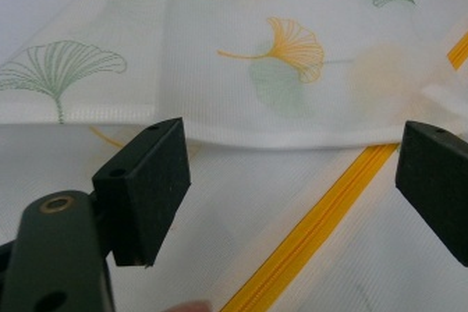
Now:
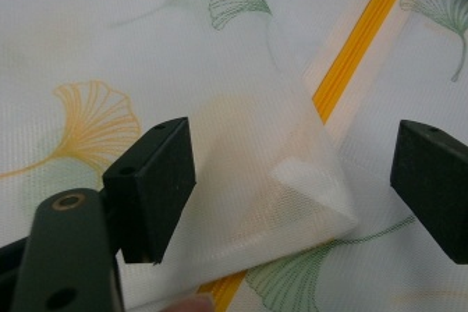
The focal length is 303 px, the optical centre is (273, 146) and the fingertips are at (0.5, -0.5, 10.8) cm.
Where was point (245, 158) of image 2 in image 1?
[399, 81]
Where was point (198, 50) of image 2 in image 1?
[363, 16]
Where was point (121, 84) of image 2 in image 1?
[309, 26]
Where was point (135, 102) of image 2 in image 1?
[319, 38]
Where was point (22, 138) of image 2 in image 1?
[247, 41]
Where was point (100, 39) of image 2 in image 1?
out of view
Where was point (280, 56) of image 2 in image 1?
[422, 30]
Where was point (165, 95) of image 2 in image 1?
[340, 37]
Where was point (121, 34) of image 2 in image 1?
out of view
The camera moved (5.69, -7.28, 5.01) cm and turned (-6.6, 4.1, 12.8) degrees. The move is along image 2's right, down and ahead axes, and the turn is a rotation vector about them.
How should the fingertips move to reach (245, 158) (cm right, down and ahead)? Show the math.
Same point in image 1: (399, 81)
Lens distortion: small
With the camera's turn undone = (399, 81) rotated by (6.6, -4.1, -12.8) degrees = (357, 21)
Shift in y = 21 − 158 = -137 px
Pixels from centre = 21 − 146 = -125 px
Depth = (focal length × move down − pixels from centre × move ahead) ÷ shift = (303 × (-7.28) − (-125) × 5.01) ÷ (-137) = (-2205.84 − (-626.25)) ÷ (-137) = -1579.59 ÷ (-137) = 11.5 cm
Right of the camera = (x − centre x) × depth ÷ focal length = (245 − 273) × 11.5 ÷ 303 = -1.1 cm
Down from the camera = (y − centre y) × depth ÷ focal length = (158 − 146) × 11.5 ÷ 303 = 0.5 cm
From the fingertips = (right, down, depth) − fingertips = (-1.1, 0.5, 11.5) − (0.5, -0.5, 10.8) = (-1.6, 1.0, 0.7) cm
Between the fingers? maybe
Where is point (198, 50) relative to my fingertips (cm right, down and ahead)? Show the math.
Same point in image 1: (363, 16)
Lens distortion: small
With the camera's turn undone = (363, 16) rotated by (6.6, -4.1, -12.8) degrees = (309, -41)
Shift in x = 309 − 198 = 111 px
Pixels from centre = 309 − 273 = 36 px
Depth = (focal length × move right − pixels from centre × move ahead) ÷ shift = (303 × 5.69 − 36 × 5.01) ÷ 111 = (1724.07 − 180.36) ÷ 111 = 1543.71 ÷ 111 = 13.9 cm
Right of the camera = (x − centre x) × depth ÷ focal length = (198 − 273) × 13.9 ÷ 303 = -3.4 cm
Down from the camera = (y − centre y) × depth ÷ focal length = (50 − 146) × 13.9 ÷ 303 = -4.4 cm
From the fingertips = (right, down, depth) − fingertips = (-3.4, -4.4, 13.9) − (0.5, -0.5, 10.8) = (-3.9, -3.9, 3.1) cm
Between the fingers? no
